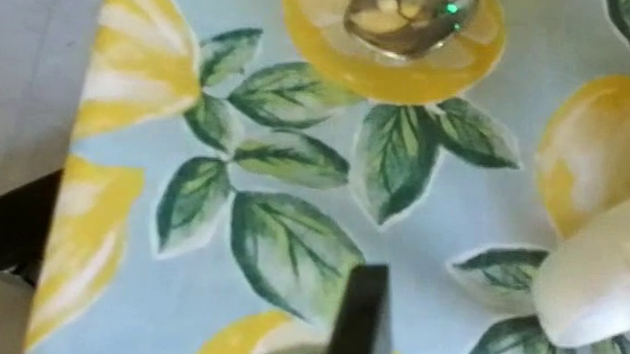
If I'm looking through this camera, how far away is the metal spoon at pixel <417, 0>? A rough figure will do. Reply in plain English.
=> Its depth is about 27cm.
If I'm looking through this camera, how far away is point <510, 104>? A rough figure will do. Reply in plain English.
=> Its depth is about 28cm.
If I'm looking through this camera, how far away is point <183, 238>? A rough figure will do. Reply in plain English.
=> Its depth is about 26cm.
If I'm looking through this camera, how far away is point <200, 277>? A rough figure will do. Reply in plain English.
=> Its depth is about 25cm.
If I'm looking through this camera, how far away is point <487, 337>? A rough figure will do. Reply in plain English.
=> Its depth is about 24cm.
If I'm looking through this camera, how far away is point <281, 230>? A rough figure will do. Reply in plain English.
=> Its depth is about 26cm.
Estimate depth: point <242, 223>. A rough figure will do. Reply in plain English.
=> 26cm or so.
